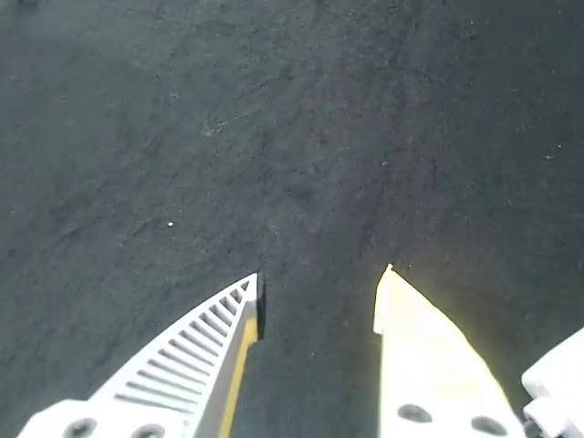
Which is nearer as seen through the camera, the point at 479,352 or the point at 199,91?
the point at 479,352

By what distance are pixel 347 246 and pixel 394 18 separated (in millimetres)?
129

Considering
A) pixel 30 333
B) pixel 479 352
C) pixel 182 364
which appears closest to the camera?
pixel 182 364

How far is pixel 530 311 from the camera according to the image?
164 millimetres

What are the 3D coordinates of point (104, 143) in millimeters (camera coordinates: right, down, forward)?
(-90, -35, 212)

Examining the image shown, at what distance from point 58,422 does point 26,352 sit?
133mm

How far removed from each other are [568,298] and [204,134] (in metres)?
0.174

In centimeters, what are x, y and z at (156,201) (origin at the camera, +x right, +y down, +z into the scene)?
(-6.0, -0.6, 19.8)

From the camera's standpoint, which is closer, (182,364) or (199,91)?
(182,364)

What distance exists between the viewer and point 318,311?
17.2 centimetres

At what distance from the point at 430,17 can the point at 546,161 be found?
9.6cm

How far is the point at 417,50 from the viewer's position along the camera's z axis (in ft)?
0.699

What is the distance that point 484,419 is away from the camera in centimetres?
7.4

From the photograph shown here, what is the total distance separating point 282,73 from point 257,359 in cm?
14.1

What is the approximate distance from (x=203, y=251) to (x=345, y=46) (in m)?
0.129

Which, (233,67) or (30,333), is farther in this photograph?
(233,67)

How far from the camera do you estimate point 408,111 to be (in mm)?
201

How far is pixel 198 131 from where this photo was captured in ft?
0.685

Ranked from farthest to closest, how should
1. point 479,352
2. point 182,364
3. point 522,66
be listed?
1. point 522,66
2. point 479,352
3. point 182,364

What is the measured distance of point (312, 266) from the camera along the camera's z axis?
0.179 m

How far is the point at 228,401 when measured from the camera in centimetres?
9.4

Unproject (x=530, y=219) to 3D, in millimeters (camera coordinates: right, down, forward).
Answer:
(105, 3, 176)

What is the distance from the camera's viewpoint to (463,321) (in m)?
0.165
